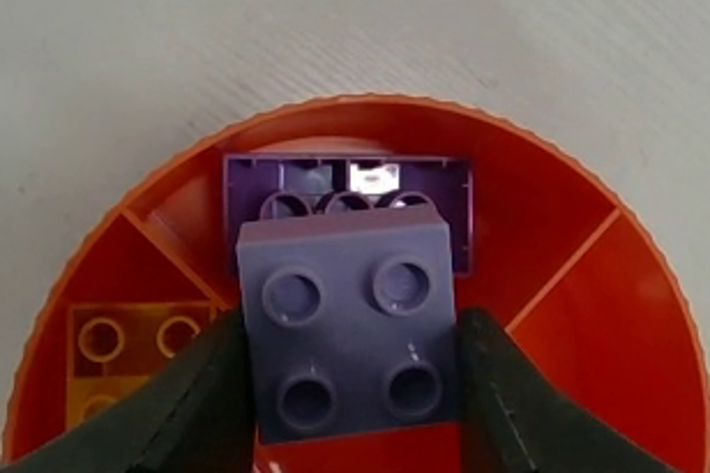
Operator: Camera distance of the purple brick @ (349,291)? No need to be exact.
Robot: 13 centimetres.
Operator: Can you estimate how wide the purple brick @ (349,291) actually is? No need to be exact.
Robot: 3 centimetres.
